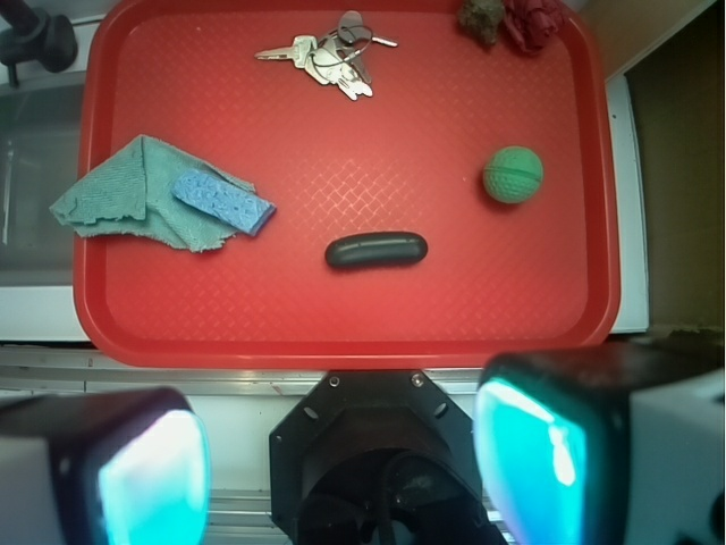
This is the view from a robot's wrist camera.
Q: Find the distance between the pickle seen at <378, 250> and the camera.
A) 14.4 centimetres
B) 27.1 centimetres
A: B
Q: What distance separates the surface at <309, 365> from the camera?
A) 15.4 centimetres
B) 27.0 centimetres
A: B
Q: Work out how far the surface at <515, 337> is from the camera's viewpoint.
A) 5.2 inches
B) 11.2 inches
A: B
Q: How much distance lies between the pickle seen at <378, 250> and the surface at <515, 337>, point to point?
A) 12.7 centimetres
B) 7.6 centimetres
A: A
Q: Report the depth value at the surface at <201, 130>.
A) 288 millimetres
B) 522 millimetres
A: A
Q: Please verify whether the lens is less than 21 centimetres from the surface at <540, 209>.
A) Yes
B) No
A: B
